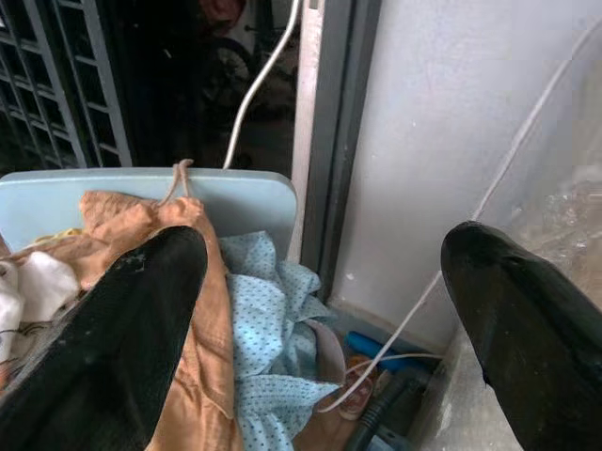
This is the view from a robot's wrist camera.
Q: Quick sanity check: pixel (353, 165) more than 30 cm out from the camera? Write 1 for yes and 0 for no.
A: 1
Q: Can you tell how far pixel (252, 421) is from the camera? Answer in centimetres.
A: roughly 25.5 cm
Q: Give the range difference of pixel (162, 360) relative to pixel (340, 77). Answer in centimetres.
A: roughly -54.7 cm
